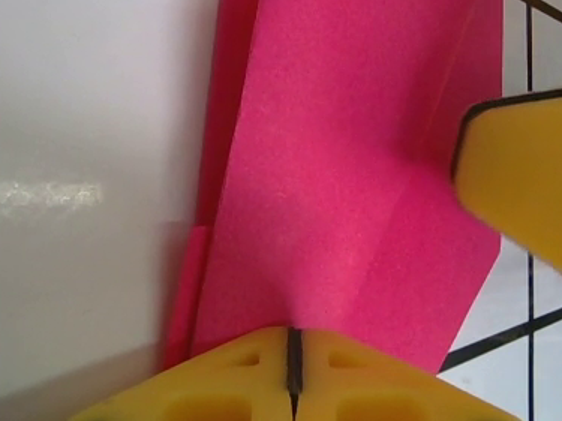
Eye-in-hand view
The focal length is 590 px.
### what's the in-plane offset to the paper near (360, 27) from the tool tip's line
11 millimeters right, then 45 millimeters up

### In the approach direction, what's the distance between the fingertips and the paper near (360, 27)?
29 millimeters

